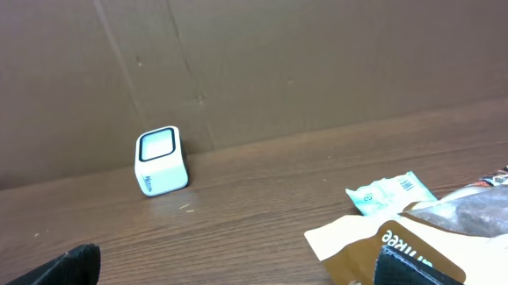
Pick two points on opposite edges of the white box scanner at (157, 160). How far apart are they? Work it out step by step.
Real span ≈ 9.5 cm
Edges: (134, 167), (185, 154)
Apparent span = √((185 - 134)² + (167 - 154)²) = 53 px
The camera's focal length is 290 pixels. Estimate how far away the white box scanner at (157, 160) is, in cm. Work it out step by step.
Distance = focal length · real span / apparent span = 290 · 9.5 / 53 = 52.0 cm
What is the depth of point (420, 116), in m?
0.558
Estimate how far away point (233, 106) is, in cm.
62.2
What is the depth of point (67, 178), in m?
0.746
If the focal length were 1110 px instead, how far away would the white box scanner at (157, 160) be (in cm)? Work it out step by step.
Distance = focal length · real span / apparent span = 1110 · 9.5 / 53 = 199.0 cm
